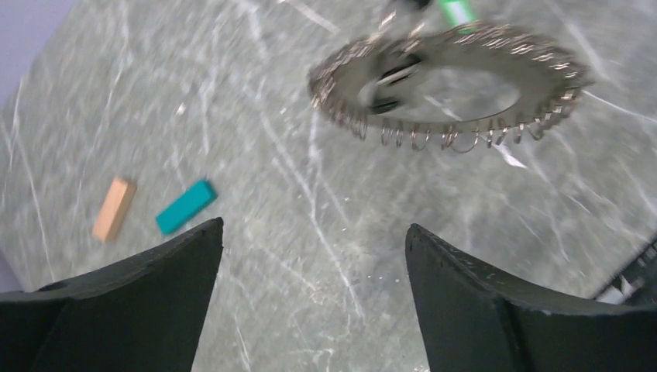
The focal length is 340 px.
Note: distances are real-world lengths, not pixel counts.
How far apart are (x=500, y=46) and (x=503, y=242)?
20.5cm

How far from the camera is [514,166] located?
292mm

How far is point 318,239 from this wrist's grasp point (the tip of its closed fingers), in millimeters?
190

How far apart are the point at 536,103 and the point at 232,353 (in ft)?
1.148

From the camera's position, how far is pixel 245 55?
0.386m

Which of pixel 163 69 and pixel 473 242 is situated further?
pixel 163 69

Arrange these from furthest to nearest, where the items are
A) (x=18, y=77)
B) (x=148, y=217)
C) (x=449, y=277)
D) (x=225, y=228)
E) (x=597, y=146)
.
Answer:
(x=18, y=77), (x=148, y=217), (x=225, y=228), (x=597, y=146), (x=449, y=277)

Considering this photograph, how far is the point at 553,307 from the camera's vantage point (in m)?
0.060

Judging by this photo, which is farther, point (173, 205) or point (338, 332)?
point (173, 205)

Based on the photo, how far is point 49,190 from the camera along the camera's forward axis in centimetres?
45.7

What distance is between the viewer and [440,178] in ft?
1.013

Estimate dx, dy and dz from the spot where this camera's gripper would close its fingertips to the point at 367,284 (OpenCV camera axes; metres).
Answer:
(0.044, 0.074, 0.168)

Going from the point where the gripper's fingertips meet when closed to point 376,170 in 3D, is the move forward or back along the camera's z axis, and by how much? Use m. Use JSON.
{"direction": "forward", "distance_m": 0.178}

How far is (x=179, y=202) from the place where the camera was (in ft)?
1.234

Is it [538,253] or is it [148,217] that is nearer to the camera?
[538,253]

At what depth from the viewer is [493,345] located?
0.071 meters

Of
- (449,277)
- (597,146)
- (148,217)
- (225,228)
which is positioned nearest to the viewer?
(449,277)

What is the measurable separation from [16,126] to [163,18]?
0.286 meters

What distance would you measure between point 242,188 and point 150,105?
6.91 inches

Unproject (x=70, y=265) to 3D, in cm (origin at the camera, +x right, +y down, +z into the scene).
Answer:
(-33.5, 10.1, 43.0)

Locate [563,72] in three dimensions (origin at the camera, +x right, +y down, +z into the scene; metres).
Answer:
(0.099, -0.049, 0.139)

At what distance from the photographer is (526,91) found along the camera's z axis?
0.157 metres

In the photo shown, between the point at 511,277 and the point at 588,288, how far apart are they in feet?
0.811

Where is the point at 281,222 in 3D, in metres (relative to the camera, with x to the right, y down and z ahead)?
(-0.048, 0.035, 0.350)

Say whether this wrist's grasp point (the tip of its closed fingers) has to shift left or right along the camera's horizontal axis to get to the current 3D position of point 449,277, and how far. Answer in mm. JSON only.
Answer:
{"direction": "right", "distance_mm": 41}

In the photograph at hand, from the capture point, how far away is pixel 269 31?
14.99 inches
